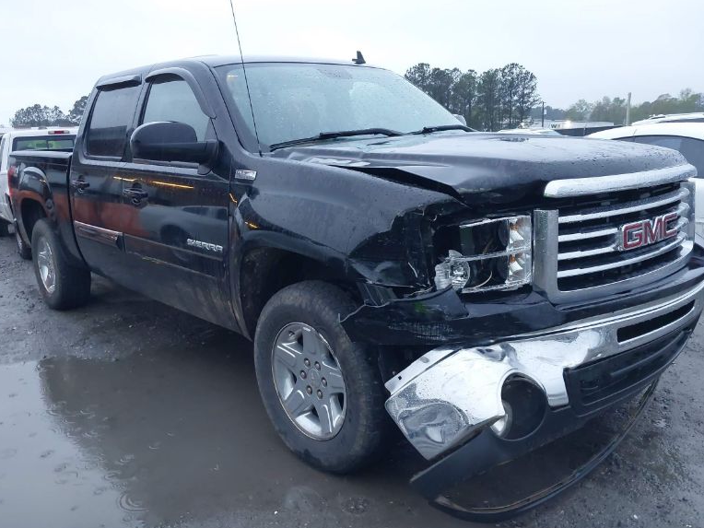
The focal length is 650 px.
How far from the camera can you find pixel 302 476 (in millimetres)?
3094

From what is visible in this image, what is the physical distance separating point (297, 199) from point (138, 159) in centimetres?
177

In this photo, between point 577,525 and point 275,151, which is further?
point 275,151

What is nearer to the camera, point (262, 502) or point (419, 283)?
point (419, 283)

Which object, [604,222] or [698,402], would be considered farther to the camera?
[698,402]

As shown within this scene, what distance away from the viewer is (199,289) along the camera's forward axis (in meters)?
3.75

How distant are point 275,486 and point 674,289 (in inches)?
78.0

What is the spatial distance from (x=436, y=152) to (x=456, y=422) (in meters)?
1.15

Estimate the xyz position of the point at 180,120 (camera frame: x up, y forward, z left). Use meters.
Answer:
(0.87, 3.95, 1.04)

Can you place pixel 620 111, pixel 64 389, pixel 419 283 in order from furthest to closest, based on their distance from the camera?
pixel 620 111
pixel 64 389
pixel 419 283

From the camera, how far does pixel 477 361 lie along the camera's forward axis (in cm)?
228

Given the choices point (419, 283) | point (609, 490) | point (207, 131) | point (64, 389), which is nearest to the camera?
point (419, 283)

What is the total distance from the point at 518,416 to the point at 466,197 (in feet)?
2.71

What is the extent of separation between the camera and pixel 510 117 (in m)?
10.5

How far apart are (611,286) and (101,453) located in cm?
265

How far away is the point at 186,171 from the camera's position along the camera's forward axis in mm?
3670

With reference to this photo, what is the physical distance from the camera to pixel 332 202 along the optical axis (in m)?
2.72

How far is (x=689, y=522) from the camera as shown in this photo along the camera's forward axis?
2.67m

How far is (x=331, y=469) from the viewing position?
299 cm

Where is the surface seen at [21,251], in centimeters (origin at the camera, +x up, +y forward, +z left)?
(17, 863, 439)

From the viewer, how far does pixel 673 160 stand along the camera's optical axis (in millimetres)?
3019

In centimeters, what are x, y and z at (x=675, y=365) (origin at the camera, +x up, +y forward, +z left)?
(-67, 433, -215)

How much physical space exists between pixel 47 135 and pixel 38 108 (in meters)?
20.8
